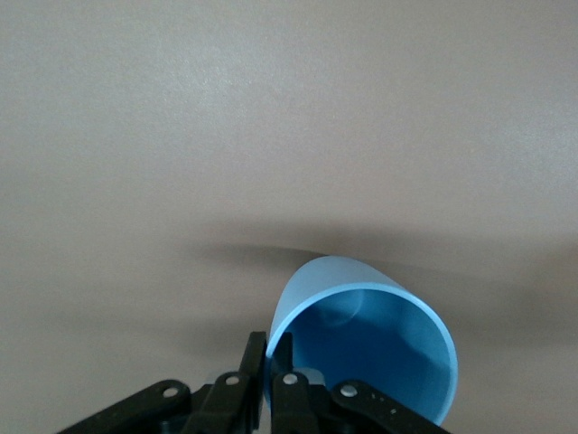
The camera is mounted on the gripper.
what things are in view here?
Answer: a blue cup, black gripper fingers with screws in them, and a plain greyish surface.
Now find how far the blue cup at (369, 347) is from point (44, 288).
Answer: About 22.1 centimeters.
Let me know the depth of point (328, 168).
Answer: About 22.7 centimeters.
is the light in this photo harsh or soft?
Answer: it's fairly soft and dim, with blurry-edged shadows on the surface.
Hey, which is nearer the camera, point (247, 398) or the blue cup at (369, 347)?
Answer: Point (247, 398).
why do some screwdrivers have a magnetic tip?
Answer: it holds steel screws on the tip so they don't drop while you're lining them up.
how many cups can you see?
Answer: there's just one cup.
